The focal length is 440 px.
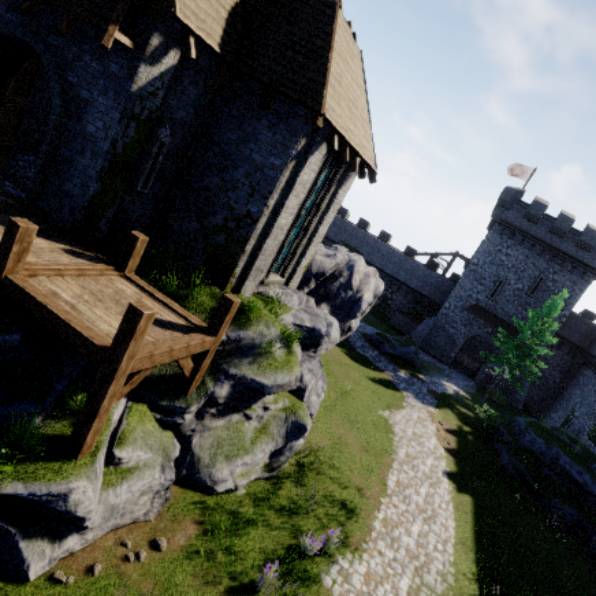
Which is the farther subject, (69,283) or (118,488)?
(69,283)

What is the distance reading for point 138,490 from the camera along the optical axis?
944cm

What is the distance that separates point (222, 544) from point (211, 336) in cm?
490

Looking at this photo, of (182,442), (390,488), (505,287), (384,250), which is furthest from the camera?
(384,250)

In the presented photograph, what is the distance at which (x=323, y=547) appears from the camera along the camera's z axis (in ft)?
38.1

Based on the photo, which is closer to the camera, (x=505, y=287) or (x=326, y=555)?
(x=326, y=555)

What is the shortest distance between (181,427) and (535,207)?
123ft

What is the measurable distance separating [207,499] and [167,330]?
186 inches

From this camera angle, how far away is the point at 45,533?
812cm

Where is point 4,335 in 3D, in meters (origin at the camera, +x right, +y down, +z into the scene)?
(-5.24, 0.70, 8.37)

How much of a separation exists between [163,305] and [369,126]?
11045 millimetres

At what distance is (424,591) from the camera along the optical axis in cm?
1195

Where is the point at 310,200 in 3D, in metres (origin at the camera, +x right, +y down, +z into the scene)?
(0.52, -3.46, 15.82)

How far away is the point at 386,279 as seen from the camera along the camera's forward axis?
155 feet

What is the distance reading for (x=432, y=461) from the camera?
1987cm

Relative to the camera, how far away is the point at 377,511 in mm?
14312

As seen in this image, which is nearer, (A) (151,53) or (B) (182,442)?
(A) (151,53)

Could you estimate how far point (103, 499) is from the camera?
8.91 m

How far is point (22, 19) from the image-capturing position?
1172cm

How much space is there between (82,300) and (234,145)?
6365 millimetres

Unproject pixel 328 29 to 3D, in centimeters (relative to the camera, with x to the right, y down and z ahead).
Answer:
(94, -769, 1286)

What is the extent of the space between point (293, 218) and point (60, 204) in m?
6.64

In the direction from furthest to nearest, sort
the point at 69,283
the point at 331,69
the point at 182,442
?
the point at 331,69 > the point at 182,442 > the point at 69,283
